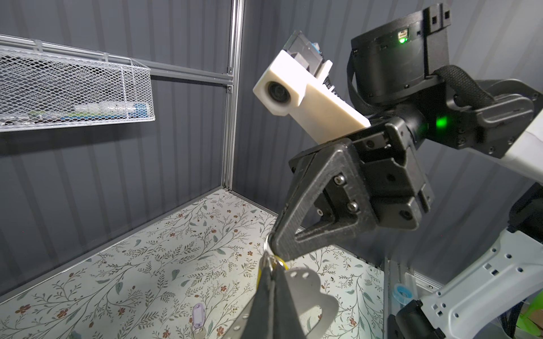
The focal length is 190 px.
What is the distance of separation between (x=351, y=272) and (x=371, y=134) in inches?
23.11

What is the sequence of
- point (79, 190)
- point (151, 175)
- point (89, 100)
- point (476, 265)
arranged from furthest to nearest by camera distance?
point (151, 175) → point (79, 190) → point (89, 100) → point (476, 265)

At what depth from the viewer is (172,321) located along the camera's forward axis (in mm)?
407

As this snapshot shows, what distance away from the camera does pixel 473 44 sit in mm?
438

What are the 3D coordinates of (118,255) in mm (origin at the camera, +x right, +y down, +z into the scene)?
(-418, 221, 518)

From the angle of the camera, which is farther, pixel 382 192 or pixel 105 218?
pixel 105 218

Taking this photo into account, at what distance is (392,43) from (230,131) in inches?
29.81

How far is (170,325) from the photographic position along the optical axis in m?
0.400

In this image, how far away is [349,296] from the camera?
1.713 ft

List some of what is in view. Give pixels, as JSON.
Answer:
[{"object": "flat grey metal key ring", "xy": [308, 293]}]

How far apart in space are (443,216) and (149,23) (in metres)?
0.962

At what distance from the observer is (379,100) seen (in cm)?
18.0

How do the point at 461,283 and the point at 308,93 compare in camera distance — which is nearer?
the point at 308,93

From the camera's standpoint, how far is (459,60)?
0.456 meters

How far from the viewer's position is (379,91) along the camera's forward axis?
0.580 ft

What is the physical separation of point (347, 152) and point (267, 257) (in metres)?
0.086

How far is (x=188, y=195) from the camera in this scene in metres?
0.797

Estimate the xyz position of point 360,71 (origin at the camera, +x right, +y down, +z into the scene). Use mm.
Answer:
(85, -87, 182)
